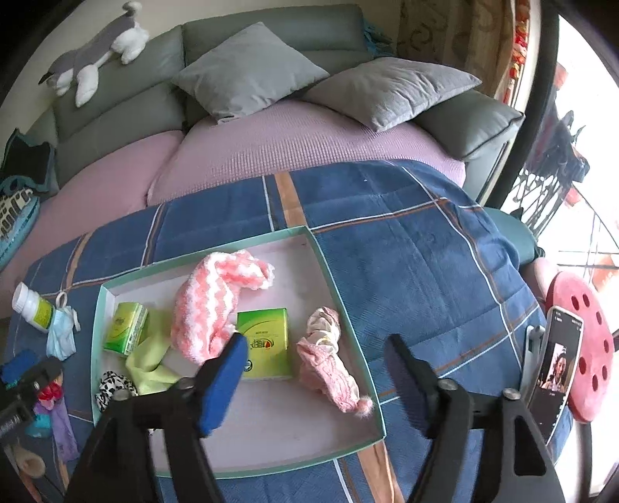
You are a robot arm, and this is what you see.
the point at 361,343 camera range:
214 mm
sensor-to-point at 138,337 distance:
201 mm
spatial distance the point at 206,185 to the point at 402,431:
471 mm
the point at 378,346 depth:
211 mm
